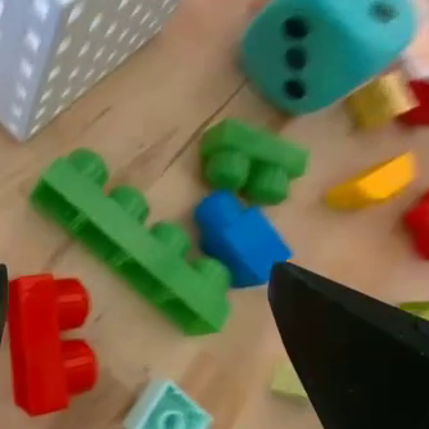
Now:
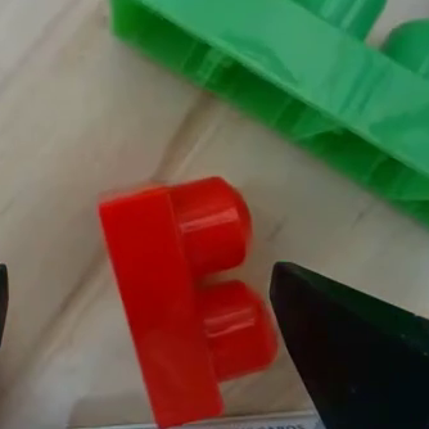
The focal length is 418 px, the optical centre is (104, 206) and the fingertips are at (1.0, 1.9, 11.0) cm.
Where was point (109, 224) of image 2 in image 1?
[22, 289]
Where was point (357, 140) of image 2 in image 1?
[142, 272]
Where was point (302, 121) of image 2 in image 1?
[117, 256]
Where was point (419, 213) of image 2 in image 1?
[164, 312]
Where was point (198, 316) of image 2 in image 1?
[60, 353]
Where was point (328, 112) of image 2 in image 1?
[129, 251]
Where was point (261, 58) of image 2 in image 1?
[101, 222]
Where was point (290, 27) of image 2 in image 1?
[114, 212]
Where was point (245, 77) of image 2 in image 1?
[92, 230]
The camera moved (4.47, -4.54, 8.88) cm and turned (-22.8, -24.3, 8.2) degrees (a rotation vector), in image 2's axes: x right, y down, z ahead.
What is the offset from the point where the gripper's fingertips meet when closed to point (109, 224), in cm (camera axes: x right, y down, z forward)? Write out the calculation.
Same point in image 1: (22, 289)
Lens distortion: small
With the camera's turn undone = (22, 289) rotated by (22.8, 24.3, -8.2) degrees = (204, 116)
Disparity in y = 116 - 224 = -108 px
Pixels from centre = 116 - 206 = -90 px
Depth = (focal length · move down - pixels from centre · move ahead) / disparity = (418 · (-4.54) - (-90) · 8.88) / (-108) = (-1897.72 - (-799.2)) / (-108) = -1098.52 / (-108) = 10.2 cm
Right of the camera = (x - centre x) · depth / focal length = (109 - 104) · 10.2 / 418 = 0.1 cm
Down from the camera = (y - centre y) · depth / focal length = (224 - 206) · 10.2 / 418 = 0.4 cm
Offset = (right, down, depth) - fingertips = (0.1, 0.4, 10.2) - (1.0, 1.9, 11.0) = (-0.9, -1.5, -0.8) cm
Would the fingertips close on that exact spot? maybe
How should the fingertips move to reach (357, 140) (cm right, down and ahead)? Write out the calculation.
Same point in image 1: (142, 272)
Lens distortion: small
With the camera's turn undone = (142, 272) rotated by (22.8, 24.3, -8.2) degrees = (343, 76)
Disparity in y = 76 - 140 = -64 px
Pixels from centre = 76 - 206 = -130 px
Depth = (focal length · move down - pixels from centre · move ahead) / disparity = (418 · (-4.54) - (-130) · 8.88) / (-64) = (-1897.72 - (-1154.4)) / (-64) = -743.32 / (-64) = 11.6 cm
Right of the camera = (x - centre x) · depth / focal length = (357 - 104) · 11.6 / 418 = 7.0 cm
Down from the camera = (y - centre y) · depth / focal length = (140 - 206) · 11.6 / 418 = -1.8 cm
Offset = (right, down, depth) - fingertips = (7.0, -1.8, 11.6) - (1.0, 1.9, 11.0) = (6.0, -3.7, 0.6) cm
Would the fingertips close on that exact spot? no
